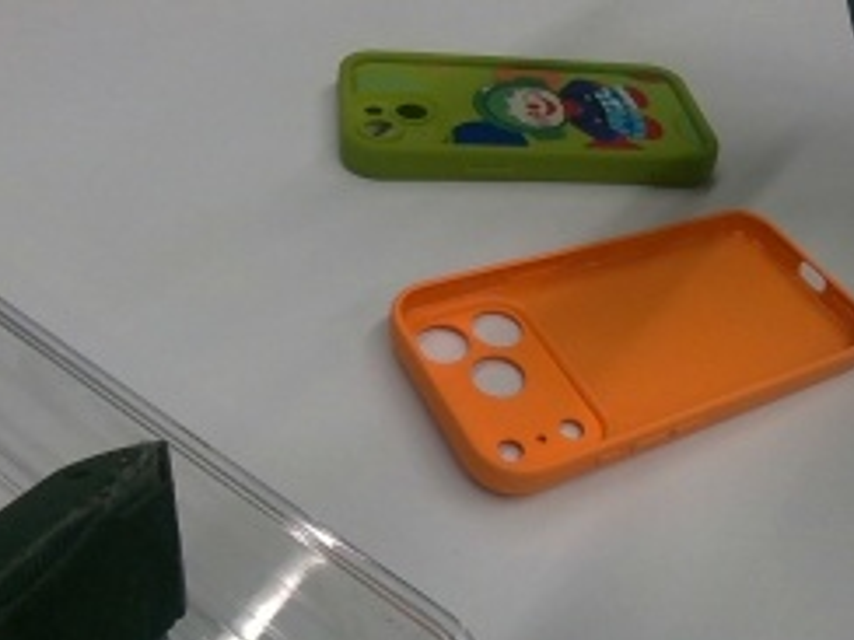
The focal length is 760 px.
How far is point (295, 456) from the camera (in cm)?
20.7
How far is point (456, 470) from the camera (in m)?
0.211
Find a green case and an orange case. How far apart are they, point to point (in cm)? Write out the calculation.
Green case: at (449, 117), depth ~ 29.9 cm
Orange case: at (579, 351), depth ~ 24.1 cm
Difference across the image ~ 10.7 cm
Depth difference = 29.9 - 24.1 = 5.8 cm
Straight-line distance = sqrt(difference across the image**2 + depth difference**2) = sqrt(10.7**2 + 5.8**2) = 12.2 cm
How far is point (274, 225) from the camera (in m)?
0.264
